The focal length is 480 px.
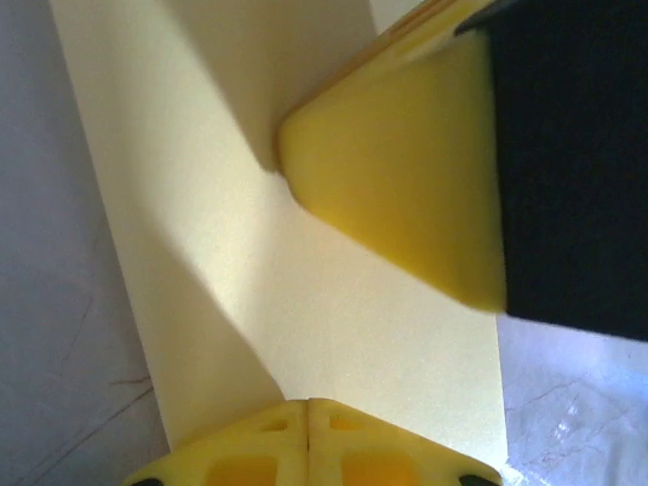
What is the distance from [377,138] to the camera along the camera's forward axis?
0.061 meters

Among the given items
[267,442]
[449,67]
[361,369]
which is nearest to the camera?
[449,67]

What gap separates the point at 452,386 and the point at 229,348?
0.074 m

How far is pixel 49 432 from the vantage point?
0.206ft

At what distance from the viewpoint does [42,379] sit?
61 mm

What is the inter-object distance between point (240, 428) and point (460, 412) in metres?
0.080

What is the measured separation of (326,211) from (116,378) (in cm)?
4.1

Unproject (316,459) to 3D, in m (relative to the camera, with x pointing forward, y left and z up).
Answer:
(0.068, 0.001, -0.031)

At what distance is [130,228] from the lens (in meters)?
0.066

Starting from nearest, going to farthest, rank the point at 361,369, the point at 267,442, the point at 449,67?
the point at 449,67 < the point at 267,442 < the point at 361,369

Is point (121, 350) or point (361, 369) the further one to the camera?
point (361, 369)

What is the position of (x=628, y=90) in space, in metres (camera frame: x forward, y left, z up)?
(0.045, -0.028, 0.014)

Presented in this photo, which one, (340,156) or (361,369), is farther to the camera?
(361,369)

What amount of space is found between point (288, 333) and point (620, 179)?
59 mm

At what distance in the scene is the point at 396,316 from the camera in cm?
11.0

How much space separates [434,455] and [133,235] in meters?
0.054

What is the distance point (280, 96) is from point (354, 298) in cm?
4.3

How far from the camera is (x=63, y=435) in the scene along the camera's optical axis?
0.064 m

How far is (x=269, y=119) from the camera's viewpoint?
0.080m

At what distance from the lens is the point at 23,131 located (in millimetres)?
56

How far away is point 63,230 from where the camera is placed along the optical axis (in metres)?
0.060

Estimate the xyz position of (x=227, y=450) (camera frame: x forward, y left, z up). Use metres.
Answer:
(0.071, 0.015, -0.031)
